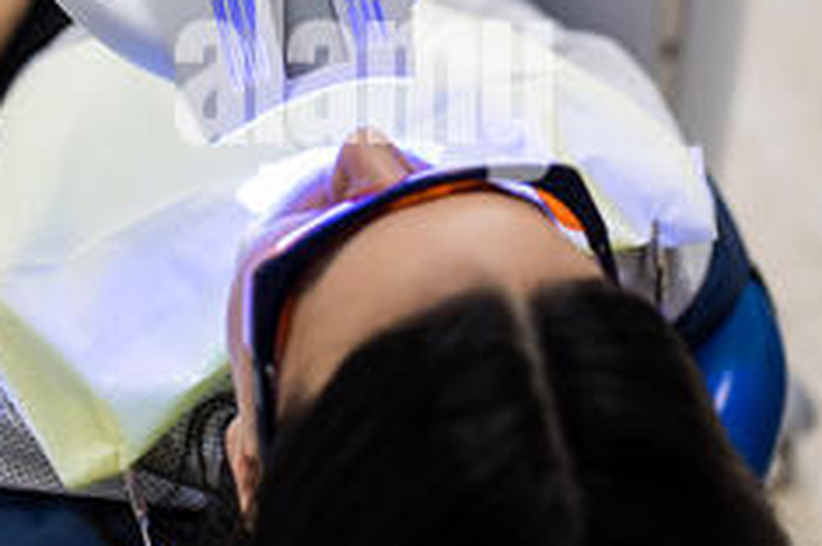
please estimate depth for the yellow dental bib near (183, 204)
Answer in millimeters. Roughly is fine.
1185
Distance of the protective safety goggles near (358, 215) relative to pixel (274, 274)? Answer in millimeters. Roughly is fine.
48
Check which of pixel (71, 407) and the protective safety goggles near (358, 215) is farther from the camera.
pixel (71, 407)
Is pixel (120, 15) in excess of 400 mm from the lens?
Yes.
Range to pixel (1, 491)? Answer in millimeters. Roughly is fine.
1161
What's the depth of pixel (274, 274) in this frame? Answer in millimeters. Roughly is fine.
965
